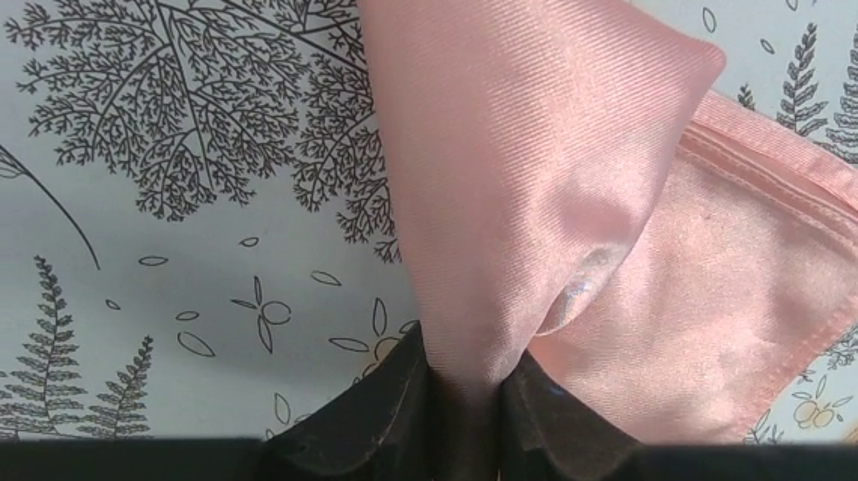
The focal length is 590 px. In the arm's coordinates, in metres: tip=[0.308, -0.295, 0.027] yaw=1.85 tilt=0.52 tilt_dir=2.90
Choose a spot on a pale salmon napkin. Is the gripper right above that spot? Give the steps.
Pale salmon napkin: at (599, 215)
Going straight down, the gripper lands at: (455, 324)
Error right in the picture ≈ 0.033 m
Error up in the picture ≈ 0.031 m
Picture right, in the arm's axes = (cos(yaw), sin(yaw)) = (cos(1.85), sin(1.85)) = (-0.276, 0.961)
Picture up, in the arm's axes = (-sin(yaw), cos(yaw)) = (-0.961, -0.276)
Move = error right × picture right + error up × picture up = 0.033 × (-0.276, 0.961) + 0.031 × (-0.961, -0.276) = (-0.039, 0.023) m
Goal = tip + move = (0.308, -0.295) + (-0.039, 0.023) = (0.269, -0.272) m
Length of the move = √((-0.039)² + 0.023²) = 0.045 m
Lined up (within 0.02 m)? 0.045 ≥ 0.02, so no
